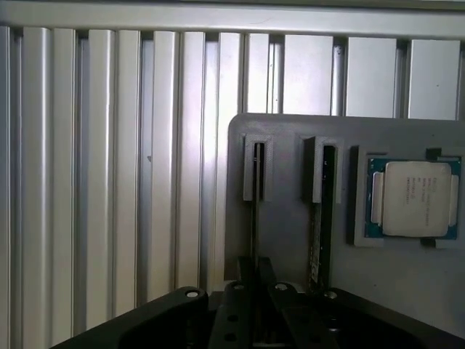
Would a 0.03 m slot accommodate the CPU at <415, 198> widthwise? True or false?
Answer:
false
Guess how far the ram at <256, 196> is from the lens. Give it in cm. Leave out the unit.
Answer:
14.9
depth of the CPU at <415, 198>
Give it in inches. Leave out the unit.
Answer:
6.2
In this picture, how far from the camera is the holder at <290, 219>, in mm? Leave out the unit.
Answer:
171
